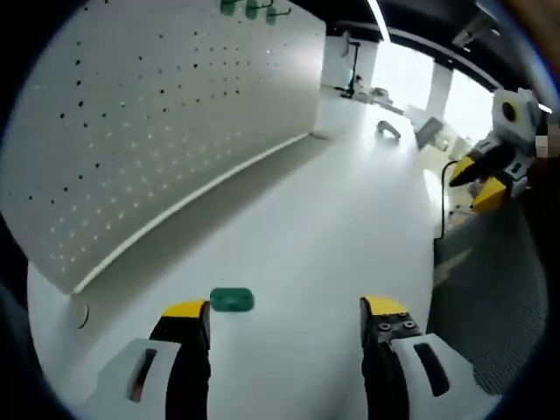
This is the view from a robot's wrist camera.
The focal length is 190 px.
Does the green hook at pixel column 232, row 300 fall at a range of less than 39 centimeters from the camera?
yes

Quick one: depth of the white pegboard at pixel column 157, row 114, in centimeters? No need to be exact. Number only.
17

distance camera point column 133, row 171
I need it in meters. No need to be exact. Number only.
0.17

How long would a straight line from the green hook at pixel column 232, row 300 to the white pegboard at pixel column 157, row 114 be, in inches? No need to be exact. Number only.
9

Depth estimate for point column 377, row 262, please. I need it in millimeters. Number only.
215

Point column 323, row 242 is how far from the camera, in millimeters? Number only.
236

